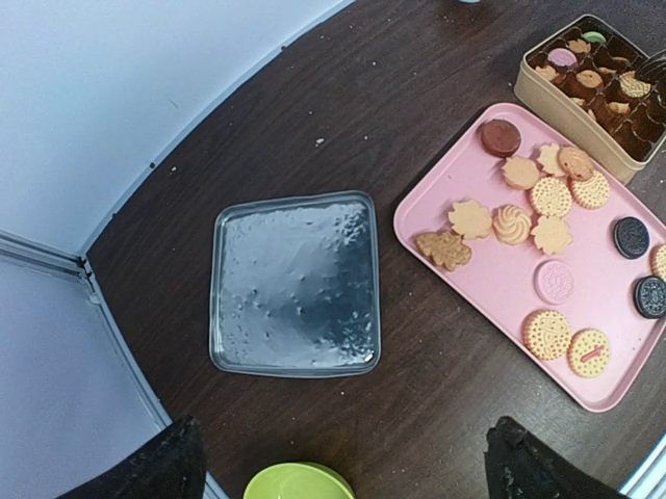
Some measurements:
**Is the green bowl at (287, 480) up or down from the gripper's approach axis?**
down

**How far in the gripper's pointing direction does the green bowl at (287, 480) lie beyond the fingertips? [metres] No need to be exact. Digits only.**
0.12

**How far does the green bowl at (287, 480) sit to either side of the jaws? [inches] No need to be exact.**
left 2

